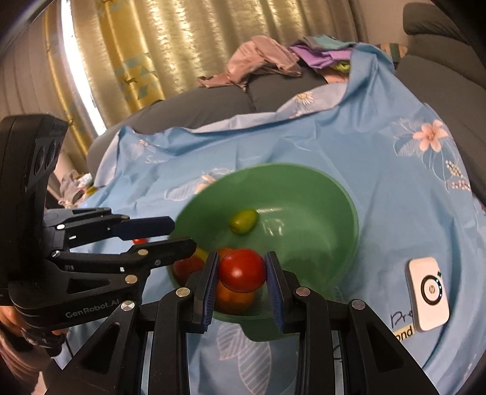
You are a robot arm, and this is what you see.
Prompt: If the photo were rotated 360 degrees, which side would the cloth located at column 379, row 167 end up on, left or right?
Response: Right

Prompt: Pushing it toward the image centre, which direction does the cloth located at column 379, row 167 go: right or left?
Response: Left

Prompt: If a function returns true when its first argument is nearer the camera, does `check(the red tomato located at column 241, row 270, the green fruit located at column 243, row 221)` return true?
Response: Yes

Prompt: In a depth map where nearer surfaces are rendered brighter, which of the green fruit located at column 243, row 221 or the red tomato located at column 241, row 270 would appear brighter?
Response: The red tomato

